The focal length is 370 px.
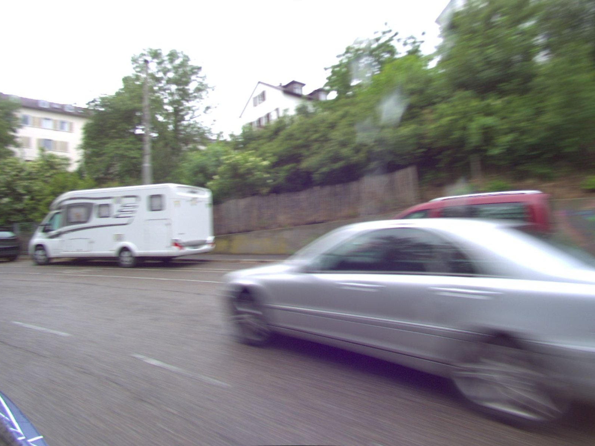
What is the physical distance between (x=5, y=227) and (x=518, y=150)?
949 inches

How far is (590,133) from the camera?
12.9 meters

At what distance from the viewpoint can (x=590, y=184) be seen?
10484 millimetres

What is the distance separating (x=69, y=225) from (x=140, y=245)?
10.4 feet

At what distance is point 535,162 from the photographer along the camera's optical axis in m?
11.8

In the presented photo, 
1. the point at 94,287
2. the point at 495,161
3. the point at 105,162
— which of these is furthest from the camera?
the point at 105,162

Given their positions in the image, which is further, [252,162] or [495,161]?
[252,162]

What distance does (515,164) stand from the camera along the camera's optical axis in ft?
41.9

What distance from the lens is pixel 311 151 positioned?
17.9 meters

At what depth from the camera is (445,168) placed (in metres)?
14.0

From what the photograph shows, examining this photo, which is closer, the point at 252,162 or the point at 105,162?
the point at 252,162

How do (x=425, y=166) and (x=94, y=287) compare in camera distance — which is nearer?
(x=94, y=287)

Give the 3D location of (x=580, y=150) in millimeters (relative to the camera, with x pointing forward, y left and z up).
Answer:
(10991, -8429, 2107)

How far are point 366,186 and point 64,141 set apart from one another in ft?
168

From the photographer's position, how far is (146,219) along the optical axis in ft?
40.9

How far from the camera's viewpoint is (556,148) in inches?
462

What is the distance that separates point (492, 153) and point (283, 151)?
9.75 metres

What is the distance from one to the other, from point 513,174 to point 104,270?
14.4m

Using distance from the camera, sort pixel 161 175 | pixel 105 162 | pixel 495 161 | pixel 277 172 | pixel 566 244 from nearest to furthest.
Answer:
pixel 566 244, pixel 495 161, pixel 277 172, pixel 161 175, pixel 105 162

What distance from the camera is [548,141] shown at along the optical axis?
11.5 meters

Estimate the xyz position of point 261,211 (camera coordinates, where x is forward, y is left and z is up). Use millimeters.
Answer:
(16574, 1611, 507)

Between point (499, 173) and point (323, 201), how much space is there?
7.80m

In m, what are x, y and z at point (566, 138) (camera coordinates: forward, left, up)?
(11.34, -8.26, 2.51)
